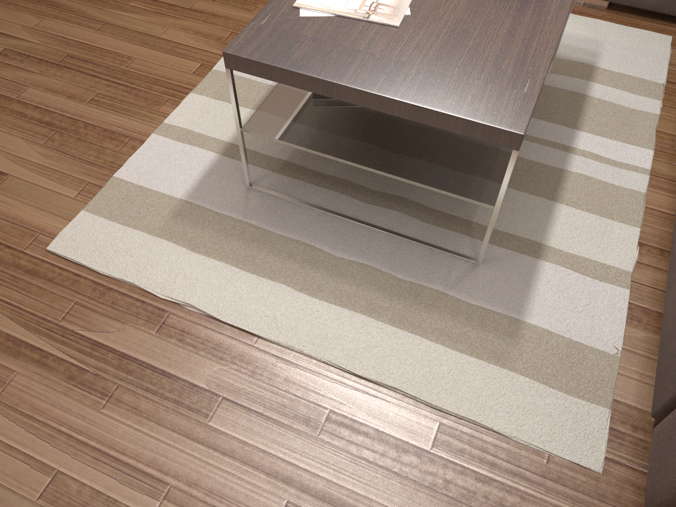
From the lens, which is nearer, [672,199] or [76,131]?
[672,199]

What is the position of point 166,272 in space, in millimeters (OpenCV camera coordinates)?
(-546, 60, 1859)

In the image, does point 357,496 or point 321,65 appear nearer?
point 357,496

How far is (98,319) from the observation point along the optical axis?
177 centimetres

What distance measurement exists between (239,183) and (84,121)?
731 millimetres

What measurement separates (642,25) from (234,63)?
2067 mm

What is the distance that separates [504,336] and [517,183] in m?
0.63

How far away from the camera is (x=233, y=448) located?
1536 mm

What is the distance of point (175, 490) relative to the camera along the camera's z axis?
147 centimetres

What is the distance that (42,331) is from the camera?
5.72 ft

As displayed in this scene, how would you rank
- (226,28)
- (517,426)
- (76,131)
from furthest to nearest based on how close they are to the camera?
(226,28)
(76,131)
(517,426)

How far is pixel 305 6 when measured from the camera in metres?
1.77

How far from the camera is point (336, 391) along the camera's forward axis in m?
1.63

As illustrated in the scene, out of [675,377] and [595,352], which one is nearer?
[675,377]

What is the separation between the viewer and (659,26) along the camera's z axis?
2.71 metres

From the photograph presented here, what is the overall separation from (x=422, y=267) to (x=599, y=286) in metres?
0.56

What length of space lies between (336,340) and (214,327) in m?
0.37

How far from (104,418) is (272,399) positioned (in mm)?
455

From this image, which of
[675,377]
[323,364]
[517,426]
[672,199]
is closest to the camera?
[675,377]

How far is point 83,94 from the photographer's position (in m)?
2.41

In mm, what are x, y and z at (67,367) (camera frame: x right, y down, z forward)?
(-773, 326, 1674)

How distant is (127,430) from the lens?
1564mm

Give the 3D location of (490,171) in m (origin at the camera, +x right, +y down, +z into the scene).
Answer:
(0.46, -0.25, 1.77)
